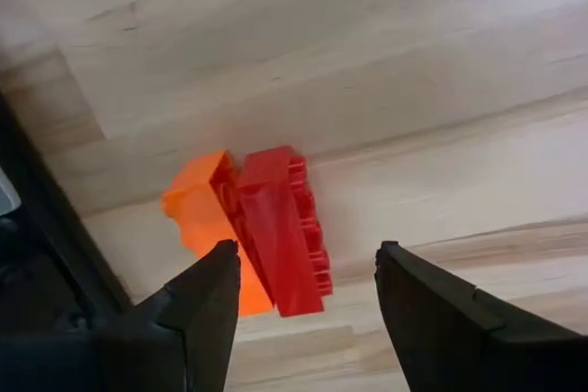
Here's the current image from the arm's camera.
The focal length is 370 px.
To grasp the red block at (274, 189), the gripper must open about 24 millimetres.
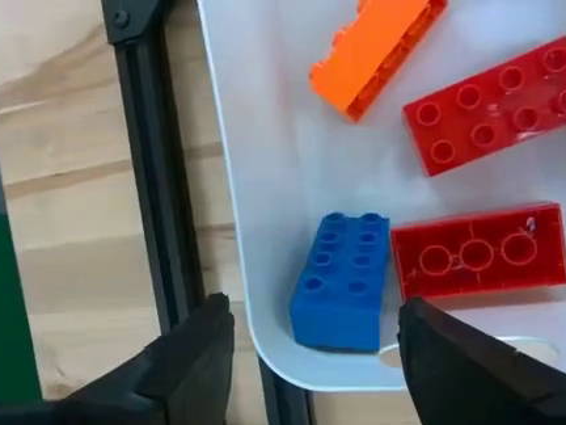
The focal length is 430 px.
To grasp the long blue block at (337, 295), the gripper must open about 32 millimetres.
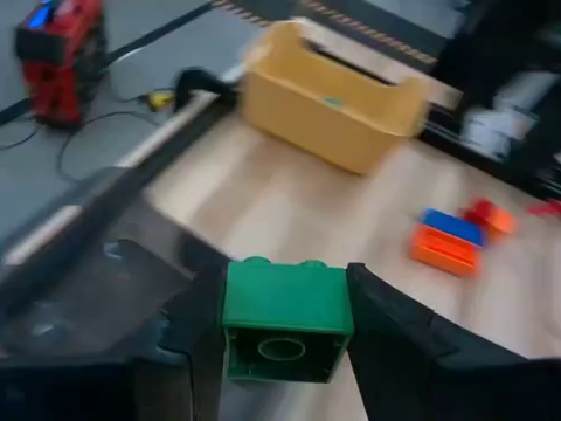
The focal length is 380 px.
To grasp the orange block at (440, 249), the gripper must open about 37 millimetres.
